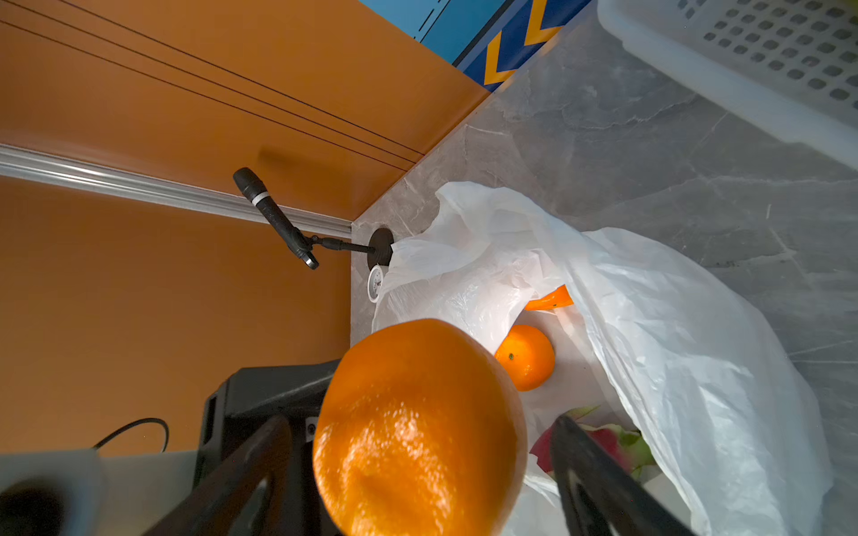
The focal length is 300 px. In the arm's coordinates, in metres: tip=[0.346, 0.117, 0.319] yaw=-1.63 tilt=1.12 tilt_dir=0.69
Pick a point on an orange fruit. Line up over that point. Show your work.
Orange fruit: at (421, 441)
Spot straight below the gripper: (415, 431)
Offset right in the picture ≈ 0.013 m
Offset up in the picture ≈ 0.001 m
Picture right, in the arm's axes = (cos(yaw), sin(yaw)) = (cos(-1.63), sin(-1.63)) = (-0.059, -0.998)
Picture up, in the arm's axes = (-sin(yaw), cos(yaw)) = (0.998, -0.059)
Move = offset right × picture right + offset up × picture up = 0.013 × (-0.059, -0.998) + 0.001 × (0.998, -0.059) = (0.000, -0.013) m
Target = tip + move = (0.346, 0.117) + (0.000, -0.013) = (0.346, 0.104) m
Length of the move = √(0.000² + (-0.013)²) = 0.013 m
Lined up to begin with (within 0.02 m)? 0.013 < 0.02, so yes
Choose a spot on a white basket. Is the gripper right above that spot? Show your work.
White basket: at (767, 56)
Spot straight below the gripper: (415, 431)
Offset right in the picture ≈ 0.091 m
Offset up in the picture ≈ 0.240 m
Picture right, in the arm's axes = (cos(yaw), sin(yaw)) = (cos(-1.63), sin(-1.63)) = (-0.059, -0.998)
Picture up, in the arm's axes = (-sin(yaw), cos(yaw)) = (0.998, -0.059)
Move = offset right × picture right + offset up × picture up = 0.091 × (-0.059, -0.998) + 0.240 × (0.998, -0.059) = (0.234, -0.105) m
Target = tip + move = (0.346, 0.117) + (0.234, -0.105) = (0.580, 0.012) m
Length of the move = √(0.234² + (-0.105)²) = 0.256 m
Lined up (within 0.02 m)? 0.256 ≥ 0.02, so no
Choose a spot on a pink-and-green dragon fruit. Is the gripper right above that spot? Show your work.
Pink-and-green dragon fruit: at (627, 447)
Spot straight below the gripper: (415, 431)
Offset right in the picture ≈ -0.047 m (measured in the arm's xy plane; from this camera angle, the point appears right of the landing spot)
Offset up in the picture ≈ -0.059 m
Picture right, in the arm's axes = (cos(yaw), sin(yaw)) = (cos(-1.63), sin(-1.63)) = (-0.059, -0.998)
Picture up, in the arm's axes = (-sin(yaw), cos(yaw)) = (0.998, -0.059)
Move = offset right × picture right + offset up × picture up = -0.047 × (-0.059, -0.998) + (-0.059) × (0.998, -0.059) = (-0.056, 0.050) m
Target = tip + move = (0.346, 0.117) + (-0.056, 0.050) = (0.290, 0.167) m
Length of the move = √((-0.056)² + 0.050²) = 0.075 m
Lined up (within 0.02 m)? 0.075 ≥ 0.02, so no
